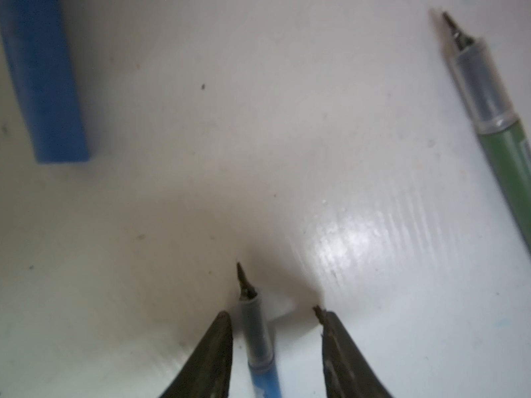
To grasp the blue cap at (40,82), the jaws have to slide left.
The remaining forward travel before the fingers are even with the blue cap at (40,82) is 12 mm.
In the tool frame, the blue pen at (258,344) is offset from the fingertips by 8 mm left, 10 mm down and 1 mm back.
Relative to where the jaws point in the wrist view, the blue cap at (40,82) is 87 mm up.
